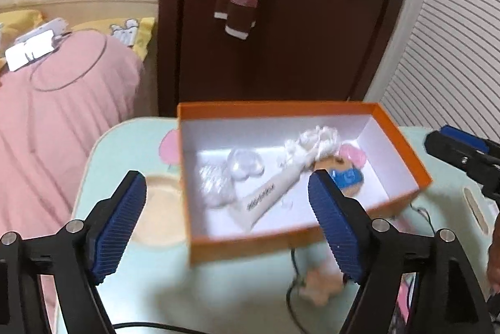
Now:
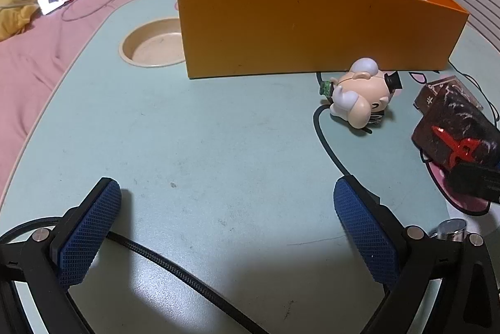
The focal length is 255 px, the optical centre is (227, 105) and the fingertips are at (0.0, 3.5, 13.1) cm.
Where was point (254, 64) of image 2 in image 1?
[242, 247]
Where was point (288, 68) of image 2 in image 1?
[268, 247]
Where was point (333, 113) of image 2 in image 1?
[301, 292]
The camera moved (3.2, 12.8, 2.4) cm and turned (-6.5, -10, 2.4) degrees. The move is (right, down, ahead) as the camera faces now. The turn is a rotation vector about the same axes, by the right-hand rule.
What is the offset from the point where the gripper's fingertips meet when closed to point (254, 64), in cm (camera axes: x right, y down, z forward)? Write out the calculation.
In image 1: (242, 247)
Lens distortion: too large to triangulate
Estimated depth ≈ 16.5 cm
Right of the camera = (x − centre x) × depth / focal length = (254 − 227) × 16.5 / 255 = 1.7 cm
Down from the camera = (y − centre y) × depth / focal length = (64 − 105) × 16.5 / 255 = -2.7 cm
Offset = (right, down, depth) − fingertips = (1.7, -2.7, 16.5) − (0.0, 3.5, 13.1) = (1.7, -6.2, 3.4) cm
If I closed now, would that point be between the fingertips? no
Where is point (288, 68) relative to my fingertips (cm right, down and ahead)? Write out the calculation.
In image 1: (268, 247)
Lens distortion: too large to triangulate
Estimated depth ≈ 16.9 cm
Right of the camera = (x − centre x) × depth / focal length = (288 − 227) × 16.9 / 255 = 4.0 cm
Down from the camera = (y − centre y) × depth / focal length = (68 − 105) × 16.9 / 255 = -2.5 cm
Offset = (right, down, depth) − fingertips = (4.0, -2.5, 16.9) − (0.0, 3.5, 13.1) = (4.0, -6.0, 3.8) cm
If I closed now, would that point be between the fingertips? no
